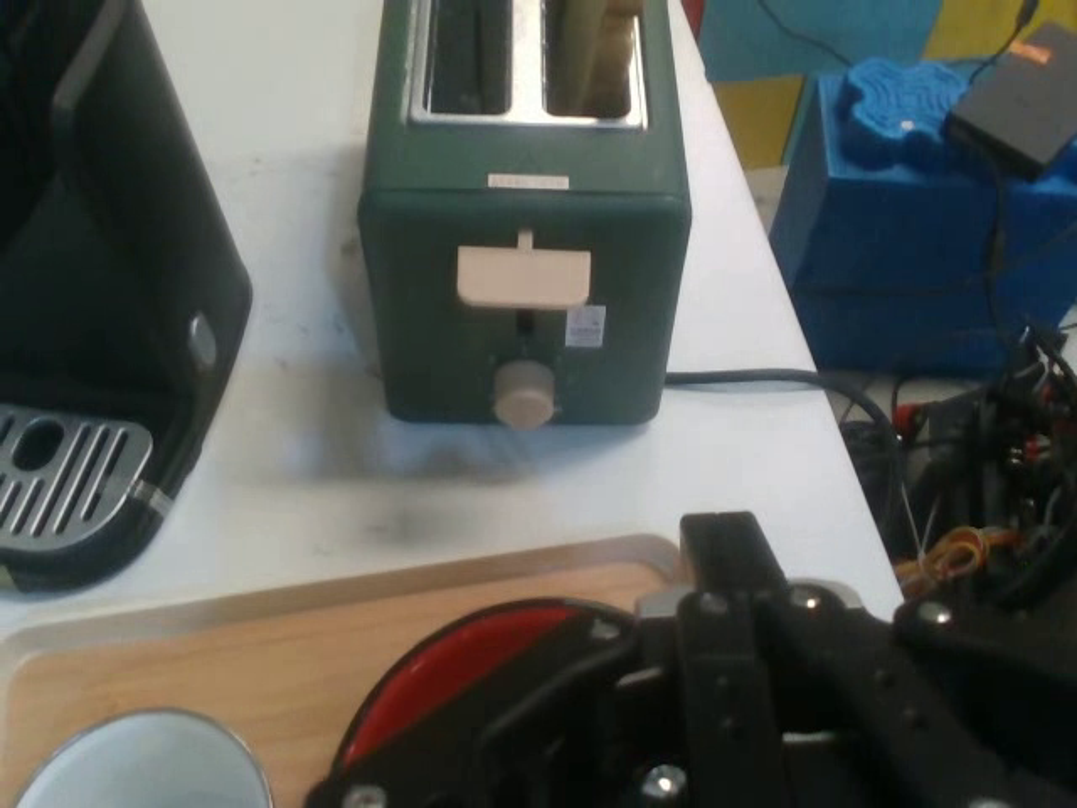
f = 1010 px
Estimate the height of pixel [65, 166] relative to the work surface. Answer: Its height is 16.9 centimetres.
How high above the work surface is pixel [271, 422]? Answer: It's 0.0 centimetres up.
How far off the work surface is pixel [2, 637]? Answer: It's 1.7 centimetres up.
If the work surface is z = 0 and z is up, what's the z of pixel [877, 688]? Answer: It's 31.6 centimetres up.
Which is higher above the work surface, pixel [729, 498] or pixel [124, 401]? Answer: It's pixel [124, 401].
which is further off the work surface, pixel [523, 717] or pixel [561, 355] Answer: Pixel [523, 717] is higher.
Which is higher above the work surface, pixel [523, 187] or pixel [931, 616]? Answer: Pixel [931, 616] is higher.
